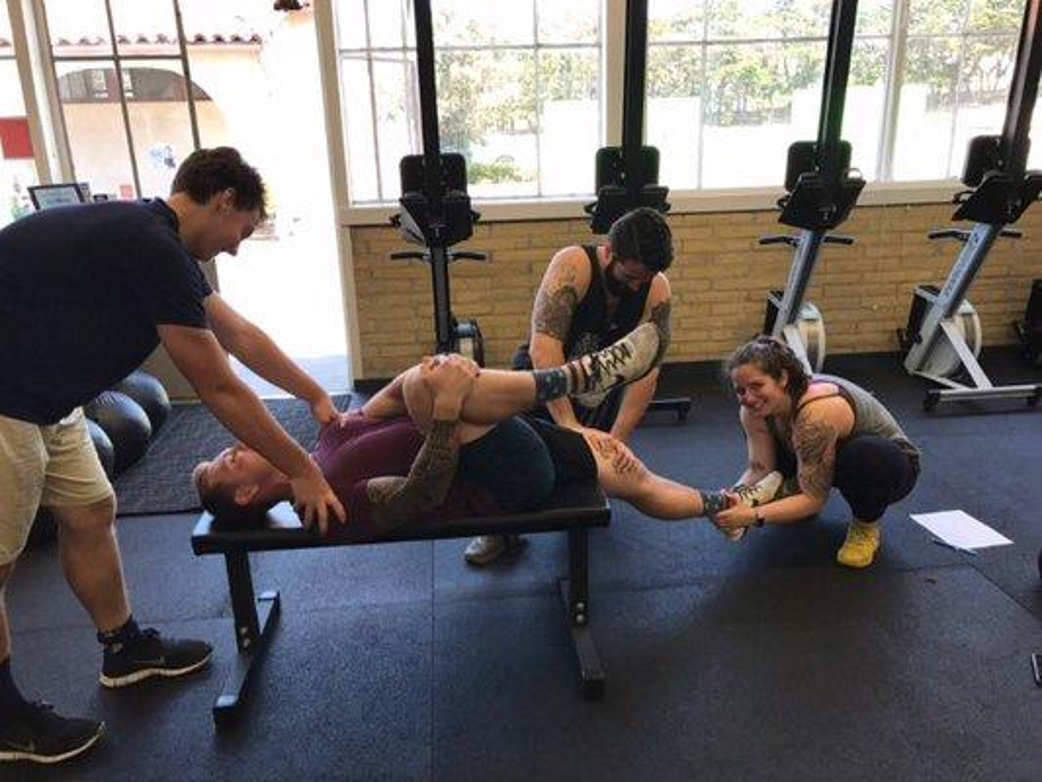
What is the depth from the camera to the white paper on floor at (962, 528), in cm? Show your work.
Opposite edges: (910, 516), (1012, 542)
Physical size across the view ≈ 35.3 cm
Size in the image = √((1012 − 910)² + (542 − 516)²) = 105 px
Focal length ≈ 810 px
Distance from the camera = focal length × physical size / size in the image = 810 × 35.3 / 105 = 272.3 cm
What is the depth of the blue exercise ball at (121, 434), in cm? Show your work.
Opposite edges: (104, 392), (138, 461)
Physical size across the view ≈ 31.4 cm
Size in the image = √((138 − 104)² + (461 − 392)²) = 77 px
Distance from the camera = focal length × physical size / size in the image = 810 × 31.4 / 77 = 330.3 cm
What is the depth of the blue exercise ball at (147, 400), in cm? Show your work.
Opposite edges: (128, 376), (167, 419)
Physical size across the view ≈ 26.3 cm
Size in the image = √((167 − 128)² + (419 − 376)²) = 58 px
Distance from the camera = focal length × physical size / size in the image = 810 × 26.3 / 58 = 367.3 cm
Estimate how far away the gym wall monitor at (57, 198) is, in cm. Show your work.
Opposite edges: (30, 199), (87, 189)
Physical size across the view ≈ 25.0 cm
Size in the image = √((87 − 30)² + (199 − 189)²) = 58 px
Distance from the camera = focal length × physical size / size in the image = 810 × 25.0 / 58 = 349.1 cm
